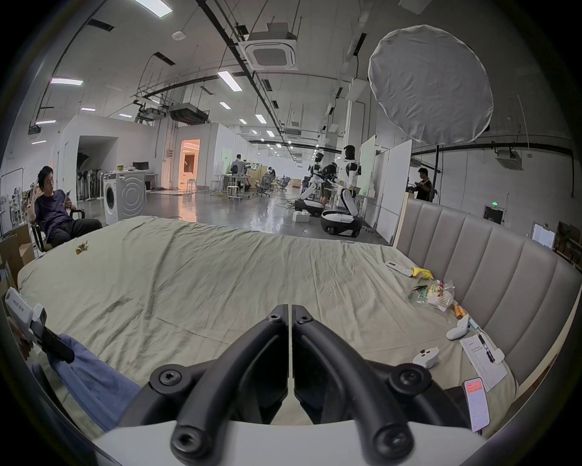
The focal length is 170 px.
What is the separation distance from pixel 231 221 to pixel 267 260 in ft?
8.724

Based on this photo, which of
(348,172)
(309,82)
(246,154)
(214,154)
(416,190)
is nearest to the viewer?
(348,172)

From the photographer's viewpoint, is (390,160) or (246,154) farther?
(246,154)

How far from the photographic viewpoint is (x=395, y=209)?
2486 millimetres

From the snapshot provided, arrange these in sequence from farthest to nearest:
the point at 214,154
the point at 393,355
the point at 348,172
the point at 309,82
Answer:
the point at 214,154
the point at 309,82
the point at 348,172
the point at 393,355

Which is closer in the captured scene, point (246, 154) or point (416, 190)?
point (416, 190)

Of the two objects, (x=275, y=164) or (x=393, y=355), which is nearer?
(x=393, y=355)

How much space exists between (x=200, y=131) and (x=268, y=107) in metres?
2.908

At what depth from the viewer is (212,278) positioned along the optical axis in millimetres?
503

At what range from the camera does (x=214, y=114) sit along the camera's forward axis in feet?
19.115

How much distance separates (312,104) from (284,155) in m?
2.543

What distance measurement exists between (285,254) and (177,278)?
1.501 feet

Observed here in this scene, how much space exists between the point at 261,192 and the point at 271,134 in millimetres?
2835

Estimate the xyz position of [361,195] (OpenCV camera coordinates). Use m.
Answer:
(1.528, -0.831, 3.498)

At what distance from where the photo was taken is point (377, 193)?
3372 mm

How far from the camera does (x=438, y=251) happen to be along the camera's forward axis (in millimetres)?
614

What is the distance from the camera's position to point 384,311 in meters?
0.444

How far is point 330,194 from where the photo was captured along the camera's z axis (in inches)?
176.27

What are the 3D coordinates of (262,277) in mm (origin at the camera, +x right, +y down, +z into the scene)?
(-97, 149, 567)

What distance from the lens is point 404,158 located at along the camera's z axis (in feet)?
7.176

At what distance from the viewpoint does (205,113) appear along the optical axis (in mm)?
5414

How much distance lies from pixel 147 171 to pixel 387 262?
8.290 metres

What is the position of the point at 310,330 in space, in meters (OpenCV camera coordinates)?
(0.009, 0.048, 0.077)
